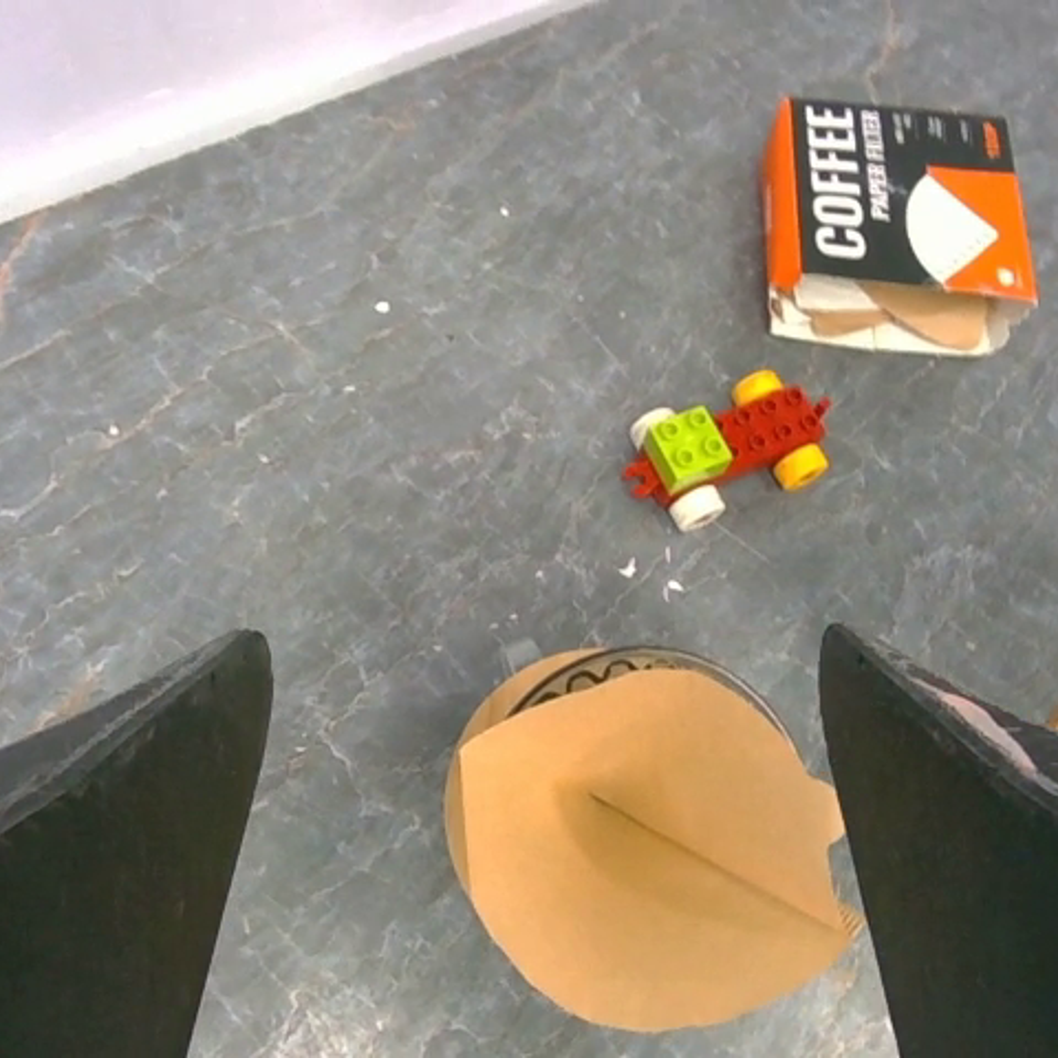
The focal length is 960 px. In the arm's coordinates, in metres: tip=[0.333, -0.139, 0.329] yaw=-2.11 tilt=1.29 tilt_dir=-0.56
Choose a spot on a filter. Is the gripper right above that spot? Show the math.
Filter: pixel (651, 849)
Spot straight below the gripper: (510, 784)
Error right in the picture: about 0.051 m
Error up in the picture: about -0.013 m
Picture right, in the arm's axes = (cos(yaw), sin(yaw)) = (cos(-2.11), sin(-2.11)) = (-0.513, -0.858)
Picture up, in the arm's axes = (-sin(yaw), cos(yaw)) = (0.858, -0.513)
Move = error right * picture right + error up * picture up = 0.051 * (-0.513, -0.858) + (-0.013) * (0.858, -0.513) = (-0.037, -0.037) m
New position = tip + move = (0.333, -0.139) + (-0.037, -0.037) = (0.296, -0.176) m
Distance to move = sqrt((-0.037)^2 + (-0.037)^2) = 0.052 m
Lined up (within 0.02 m)? 0.052 >= 0.02, so no
